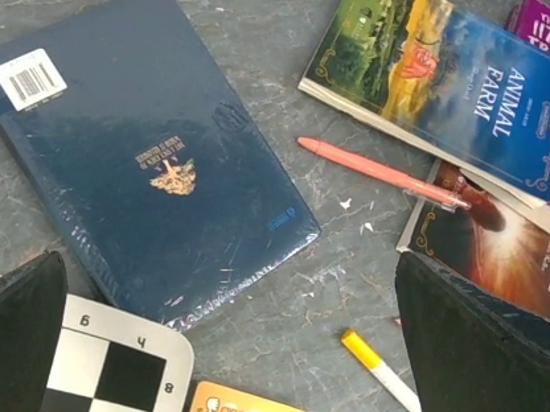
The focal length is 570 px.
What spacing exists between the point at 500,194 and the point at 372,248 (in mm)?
124

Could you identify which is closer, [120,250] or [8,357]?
[8,357]

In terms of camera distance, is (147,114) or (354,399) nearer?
(147,114)

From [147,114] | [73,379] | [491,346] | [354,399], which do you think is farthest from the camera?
[354,399]

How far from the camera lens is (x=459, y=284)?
0.390 ft

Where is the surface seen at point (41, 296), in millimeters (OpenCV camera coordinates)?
(-53, 21, 127)

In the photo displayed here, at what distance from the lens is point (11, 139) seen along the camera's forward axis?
342 mm

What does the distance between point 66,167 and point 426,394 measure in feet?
0.932

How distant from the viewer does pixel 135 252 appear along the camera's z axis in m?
0.357

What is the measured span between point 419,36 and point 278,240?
0.715ft

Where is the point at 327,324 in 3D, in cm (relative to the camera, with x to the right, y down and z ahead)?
(3.7, 8.5, 41.6)

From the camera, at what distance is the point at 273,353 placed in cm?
39.7

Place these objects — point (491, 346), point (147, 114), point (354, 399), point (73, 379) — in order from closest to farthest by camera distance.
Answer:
point (491, 346), point (73, 379), point (147, 114), point (354, 399)

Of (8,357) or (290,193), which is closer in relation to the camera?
(8,357)

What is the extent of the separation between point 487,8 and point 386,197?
22.9cm

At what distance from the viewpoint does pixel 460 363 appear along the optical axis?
0.108 meters

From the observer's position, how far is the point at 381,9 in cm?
47.7

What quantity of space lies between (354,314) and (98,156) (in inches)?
8.47

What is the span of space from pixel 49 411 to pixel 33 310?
24.9 centimetres

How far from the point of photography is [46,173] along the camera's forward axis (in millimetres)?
346

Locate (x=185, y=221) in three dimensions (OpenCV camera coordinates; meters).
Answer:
(-0.059, 0.010, 0.372)

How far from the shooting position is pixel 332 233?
0.434 m

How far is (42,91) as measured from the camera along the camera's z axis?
0.353 metres
